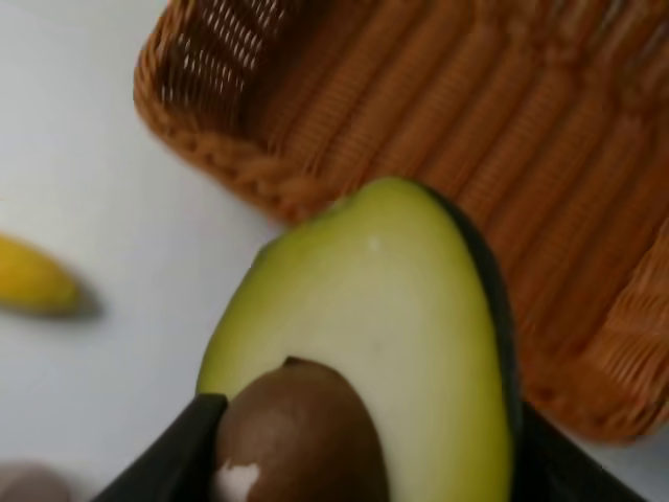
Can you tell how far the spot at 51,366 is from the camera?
Looks like 344 millimetres.

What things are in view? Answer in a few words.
Avocado half with pit, brown wicker basket, yellow object, brownish rounded object, black gripper fingers

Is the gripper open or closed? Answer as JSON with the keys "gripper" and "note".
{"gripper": "open", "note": "The fingers are apart, with an object between them, so they are not fully closed."}

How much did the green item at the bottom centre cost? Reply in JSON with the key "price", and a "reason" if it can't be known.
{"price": null, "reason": "The photo doesn't show what it cost."}

